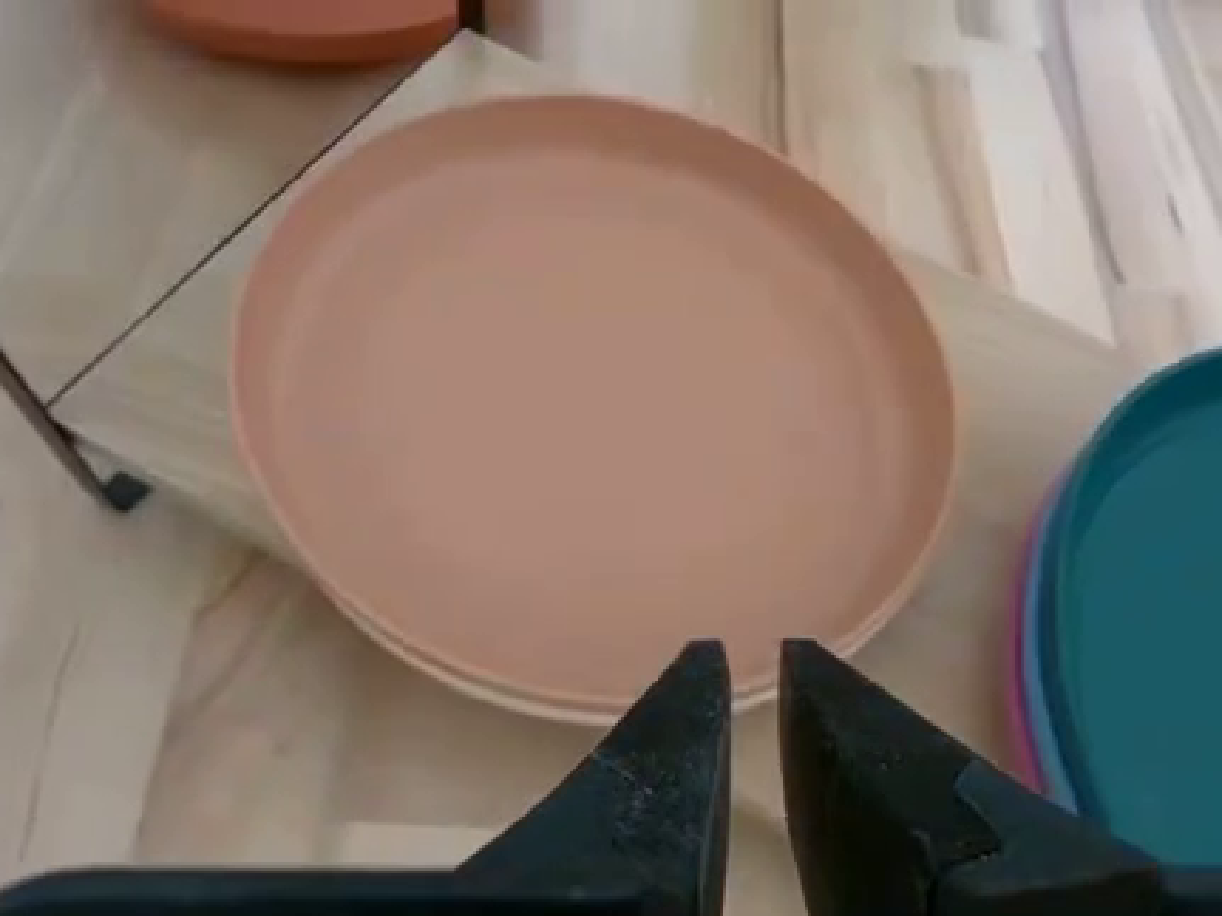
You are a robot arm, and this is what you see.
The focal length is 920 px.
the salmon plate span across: 183 mm
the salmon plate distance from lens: 260 mm
